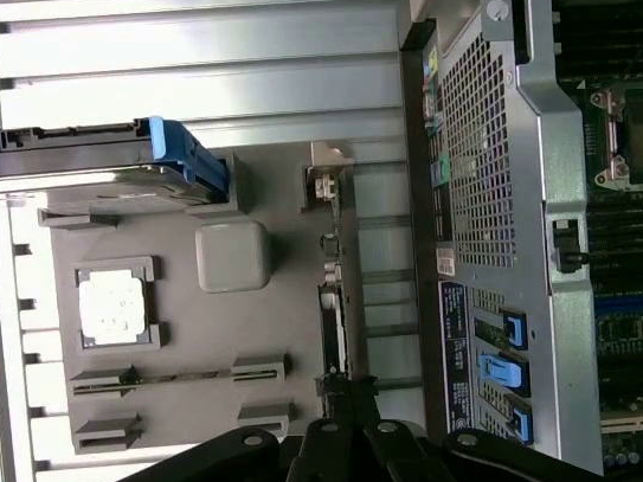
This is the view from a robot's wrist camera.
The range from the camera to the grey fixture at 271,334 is 330 millimetres.
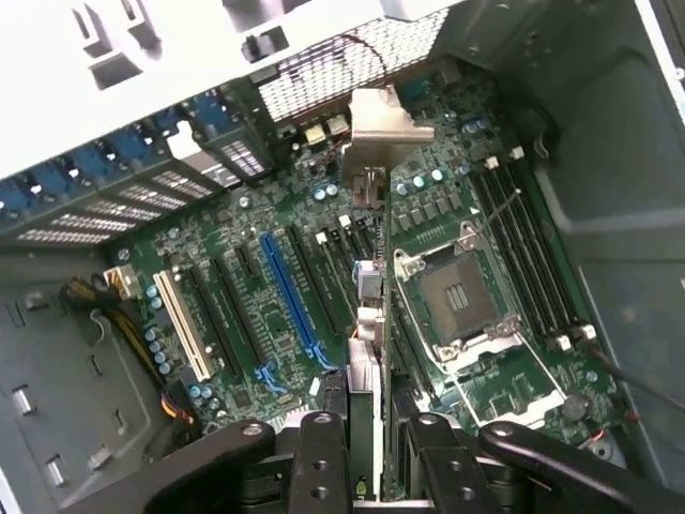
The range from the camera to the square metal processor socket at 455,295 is 321 millimetres.
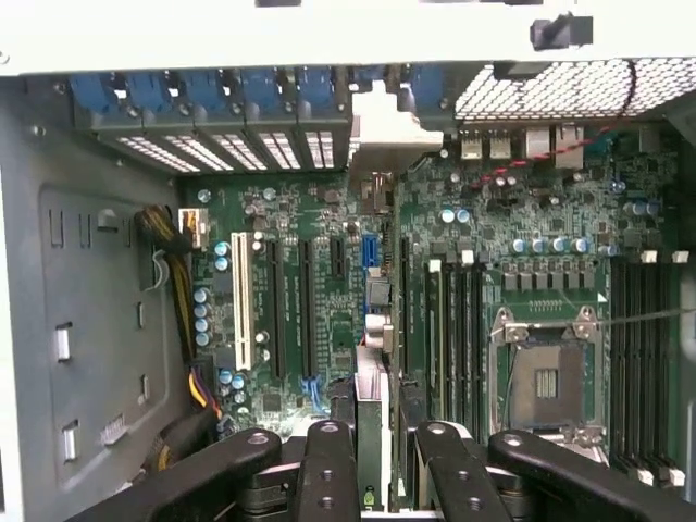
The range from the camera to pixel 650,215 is 280 millimetres.
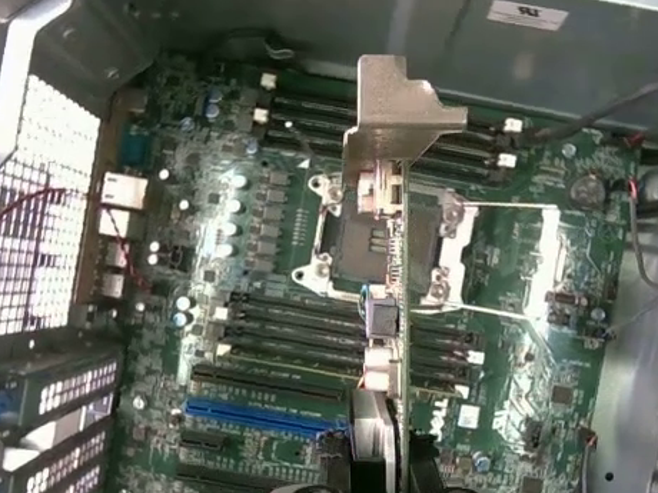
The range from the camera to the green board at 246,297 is 332 millimetres.
